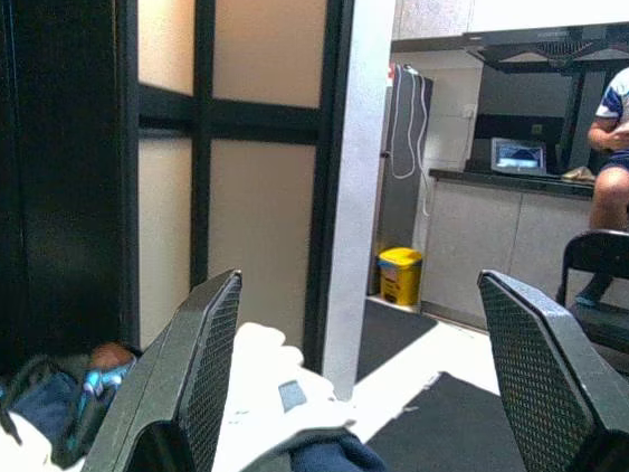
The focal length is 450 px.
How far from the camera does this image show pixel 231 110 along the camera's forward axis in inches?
35.68

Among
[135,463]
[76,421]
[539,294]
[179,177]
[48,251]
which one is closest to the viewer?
[135,463]

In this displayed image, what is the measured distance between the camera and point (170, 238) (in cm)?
85.2

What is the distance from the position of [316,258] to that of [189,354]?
1.07m

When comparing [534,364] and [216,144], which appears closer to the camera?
[534,364]

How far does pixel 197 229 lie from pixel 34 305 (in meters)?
0.47

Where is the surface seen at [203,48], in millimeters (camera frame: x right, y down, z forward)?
(-212, -359, 845)

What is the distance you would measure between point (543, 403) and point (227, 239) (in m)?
0.88

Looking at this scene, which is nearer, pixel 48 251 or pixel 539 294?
pixel 539 294

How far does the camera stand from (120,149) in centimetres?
45.7

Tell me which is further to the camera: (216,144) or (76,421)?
(216,144)

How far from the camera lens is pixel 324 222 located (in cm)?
113.1

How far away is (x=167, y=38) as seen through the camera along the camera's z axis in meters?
0.80

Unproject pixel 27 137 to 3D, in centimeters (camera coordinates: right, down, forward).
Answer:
(-26.6, -9.2, 41.0)

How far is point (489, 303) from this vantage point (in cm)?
10.9

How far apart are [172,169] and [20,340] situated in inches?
18.14

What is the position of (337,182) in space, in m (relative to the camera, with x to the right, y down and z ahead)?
(0.059, -0.136, 1.136)

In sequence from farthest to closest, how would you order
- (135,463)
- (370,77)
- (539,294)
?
(370,77)
(539,294)
(135,463)

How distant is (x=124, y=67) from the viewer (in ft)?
1.46

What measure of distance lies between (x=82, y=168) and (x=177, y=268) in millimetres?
456

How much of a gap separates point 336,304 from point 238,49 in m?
0.70

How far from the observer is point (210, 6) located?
835 mm

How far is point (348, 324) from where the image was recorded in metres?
1.31
